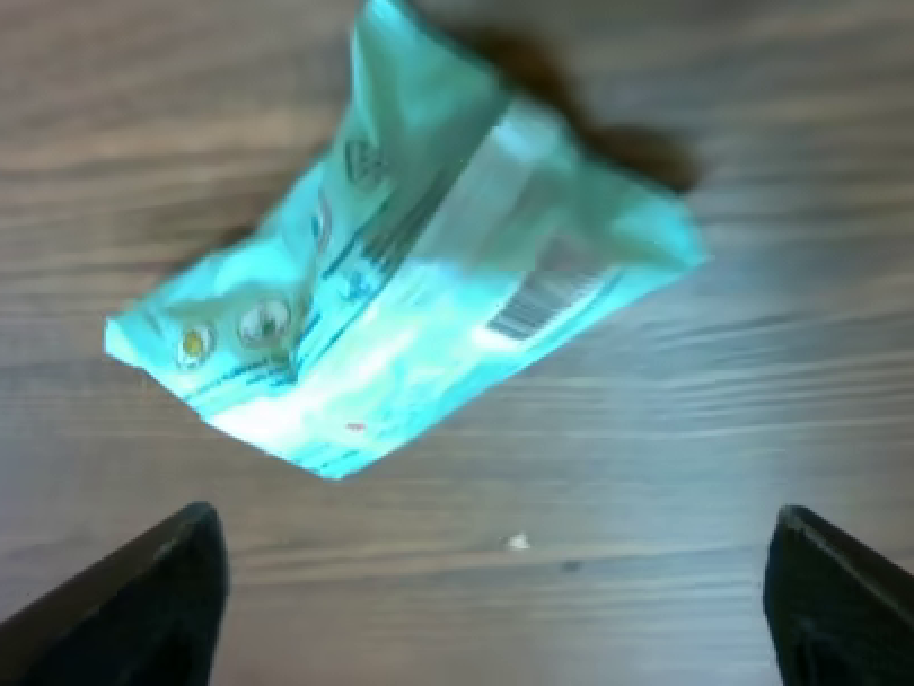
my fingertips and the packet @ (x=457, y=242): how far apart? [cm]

6.2 centimeters

